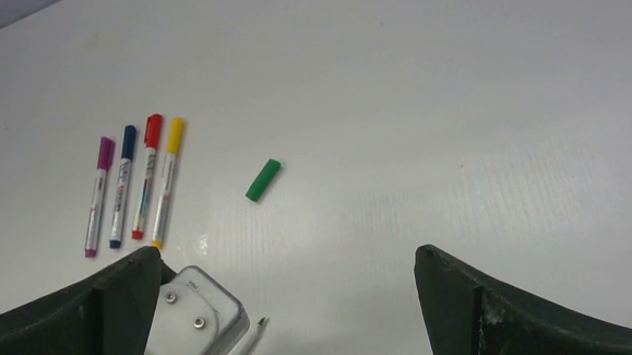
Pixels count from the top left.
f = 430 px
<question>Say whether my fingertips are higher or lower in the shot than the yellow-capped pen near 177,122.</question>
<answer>Lower.</answer>
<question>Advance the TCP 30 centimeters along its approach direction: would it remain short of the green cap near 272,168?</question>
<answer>No.</answer>
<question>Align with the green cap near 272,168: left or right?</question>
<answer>Left.</answer>
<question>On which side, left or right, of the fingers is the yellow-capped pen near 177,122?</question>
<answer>Left.</answer>
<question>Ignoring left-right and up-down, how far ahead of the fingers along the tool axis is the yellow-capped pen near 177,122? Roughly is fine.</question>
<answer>About 27 centimeters.</answer>
